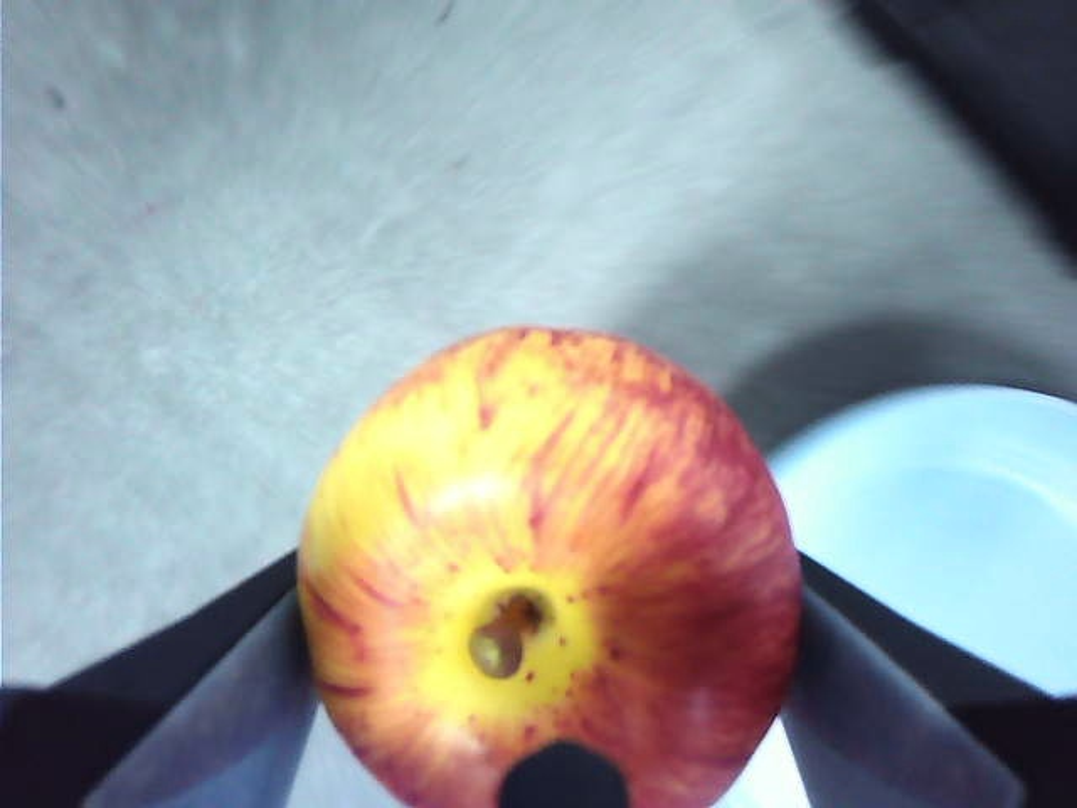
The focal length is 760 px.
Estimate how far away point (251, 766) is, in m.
0.098
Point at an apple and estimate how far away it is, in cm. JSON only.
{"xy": [547, 554], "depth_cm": 8.9}
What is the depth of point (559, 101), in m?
0.246
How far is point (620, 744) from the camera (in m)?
0.092
